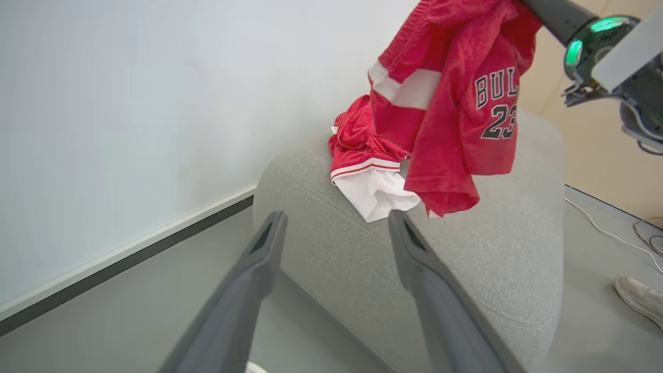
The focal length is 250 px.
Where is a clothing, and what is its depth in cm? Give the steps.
Pixel: (455, 103)
Edge pixels: (371, 86), (516, 116)
Span in pixels = √((516 - 371)² + (116 - 86)²) = 148 px
Real span ≈ 13.7 cm
Distance from the camera = focal length · real span / span in pixels = 250 · 13.7 / 148 = 23.1 cm
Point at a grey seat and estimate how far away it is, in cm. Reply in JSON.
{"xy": [491, 248], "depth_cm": 36.8}
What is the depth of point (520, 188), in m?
0.479
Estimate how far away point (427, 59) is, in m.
0.232
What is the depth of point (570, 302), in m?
0.848
